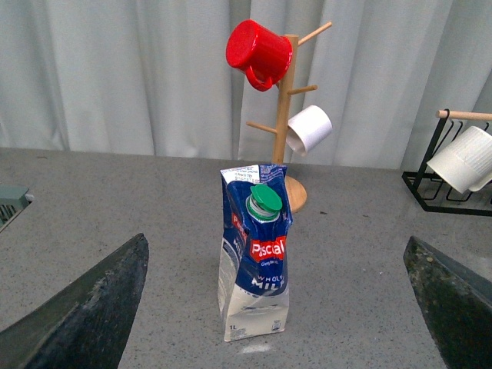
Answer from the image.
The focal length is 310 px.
In the camera view, does sliding the cup at <463, 163> toward the red mug at <260, 53> mean moving it left or right?

Left

Which direction, left or right, must x grow across the image so that the cup at <463, 163> gets a larger x than the red mug at <260, 53>?

Right

